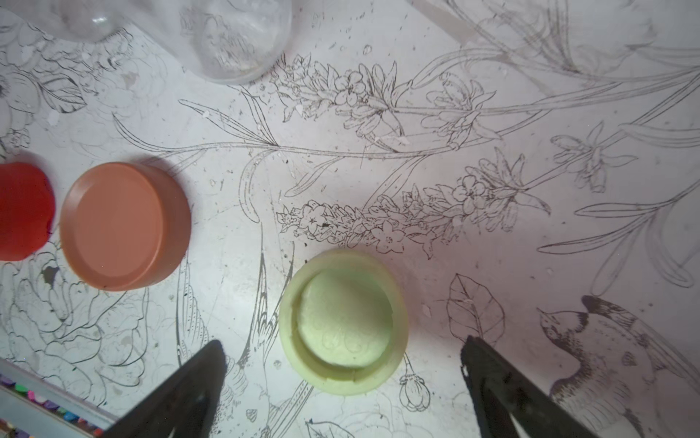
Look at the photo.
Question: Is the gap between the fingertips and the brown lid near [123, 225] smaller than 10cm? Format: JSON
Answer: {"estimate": false}

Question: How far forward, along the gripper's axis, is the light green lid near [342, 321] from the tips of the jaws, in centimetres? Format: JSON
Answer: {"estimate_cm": 4.8}

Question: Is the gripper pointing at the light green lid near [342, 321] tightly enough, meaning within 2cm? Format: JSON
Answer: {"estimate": false}

